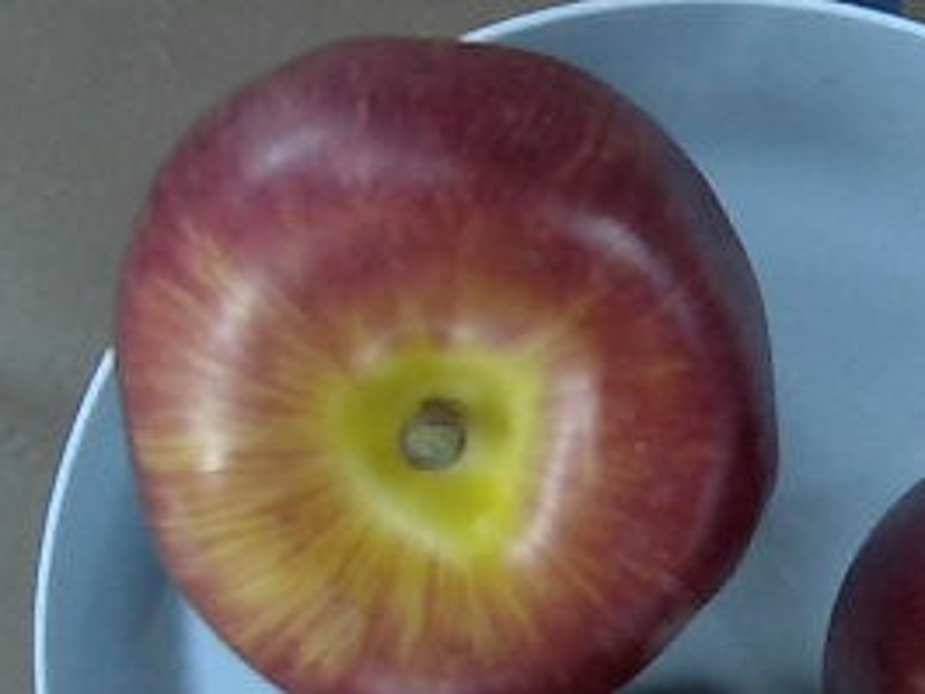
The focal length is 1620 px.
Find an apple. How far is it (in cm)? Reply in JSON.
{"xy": [448, 378], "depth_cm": 16.7}
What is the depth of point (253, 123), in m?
0.168
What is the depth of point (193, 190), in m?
0.167
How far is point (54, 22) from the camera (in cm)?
22.7
